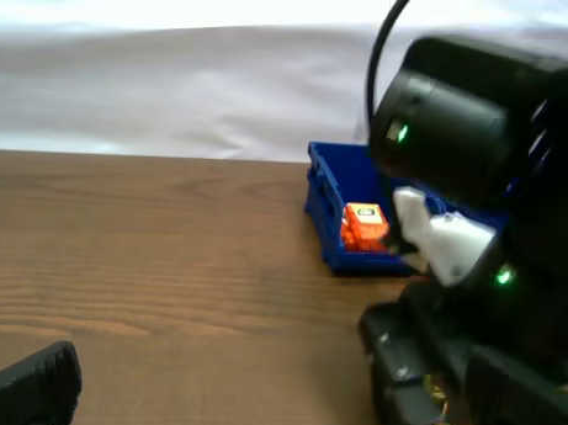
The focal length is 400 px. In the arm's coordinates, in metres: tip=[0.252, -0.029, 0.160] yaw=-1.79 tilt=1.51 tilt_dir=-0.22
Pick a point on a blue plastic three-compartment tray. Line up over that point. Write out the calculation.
Blue plastic three-compartment tray: pixel (352, 185)
Spot straight below the gripper: below the picture
Offset right in the picture ≈ 0.100 m
Offset up in the picture ≈ 0.407 m
Picture right, in the arm's axes = (cos(yaw), sin(yaw)) = (cos(-1.79), sin(-1.79)) = (-0.217, -0.976)
Picture up, in the arm's axes = (-sin(yaw), cos(yaw)) = (0.976, -0.217)
Move = offset right · picture right + offset up · picture up = 0.100 · (-0.217, -0.976) + 0.407 · (0.976, -0.217) = (0.376, -0.186) m
Goal = tip + move = (0.252, -0.029) + (0.376, -0.186) = (0.628, -0.215) m
Distance to move = √(0.376² + (-0.186)²) = 0.419 m
Already lined up (within 0.02 m)? 0.419 ≥ 0.02, so no
